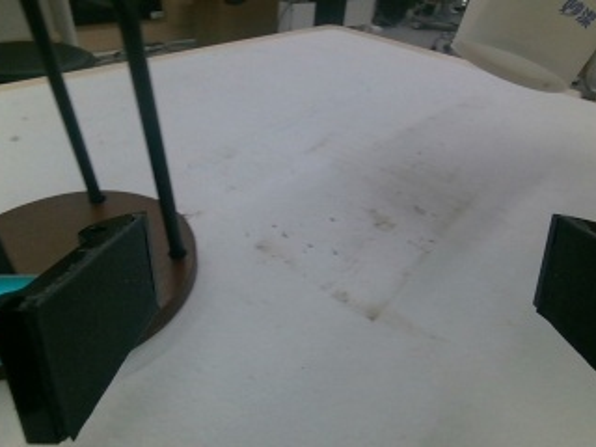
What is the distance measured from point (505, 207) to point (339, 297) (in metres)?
0.15

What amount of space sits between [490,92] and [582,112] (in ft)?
0.34

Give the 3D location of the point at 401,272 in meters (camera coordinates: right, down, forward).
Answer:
(0.054, 0.026, 0.211)

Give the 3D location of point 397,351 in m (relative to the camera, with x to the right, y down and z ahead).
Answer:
(0.043, 0.054, 0.171)

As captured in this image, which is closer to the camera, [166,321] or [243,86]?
[166,321]

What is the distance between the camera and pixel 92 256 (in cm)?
6.9

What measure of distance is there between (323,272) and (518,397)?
100mm

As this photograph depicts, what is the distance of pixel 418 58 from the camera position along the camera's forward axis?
565 mm

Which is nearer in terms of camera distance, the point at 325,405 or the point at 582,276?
the point at 582,276

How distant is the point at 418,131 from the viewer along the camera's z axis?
360 millimetres

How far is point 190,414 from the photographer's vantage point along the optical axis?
143 millimetres

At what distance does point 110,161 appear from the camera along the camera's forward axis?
0.27 m

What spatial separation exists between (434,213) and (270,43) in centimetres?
39.4

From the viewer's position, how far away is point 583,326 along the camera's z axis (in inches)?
3.03

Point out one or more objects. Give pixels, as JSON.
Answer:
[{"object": "wire rack", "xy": [45, 231]}]

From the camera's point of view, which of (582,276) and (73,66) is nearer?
(582,276)

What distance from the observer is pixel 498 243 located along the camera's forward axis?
0.24 meters

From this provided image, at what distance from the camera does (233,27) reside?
239.4 centimetres
